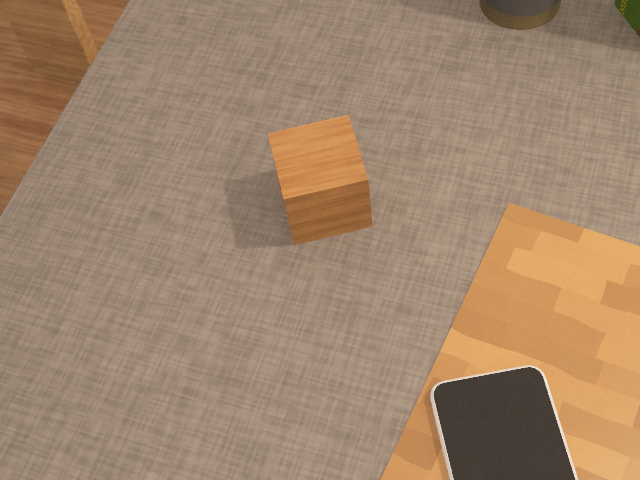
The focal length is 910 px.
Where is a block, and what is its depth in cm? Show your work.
Position in the image: (322, 179)
Opposite edges: (310, 124), (336, 234)
Size in the image = sqrt((336 - 310)**2 + (234 - 124)**2) = 113 px
Physical size ~ 8.1 cm
Depth = focal length * physical size / size in the image = 910 * 8.1 / 113 = 65.2 cm
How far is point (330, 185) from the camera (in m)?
0.62
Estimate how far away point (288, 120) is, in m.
0.73
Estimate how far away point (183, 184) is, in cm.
70.4
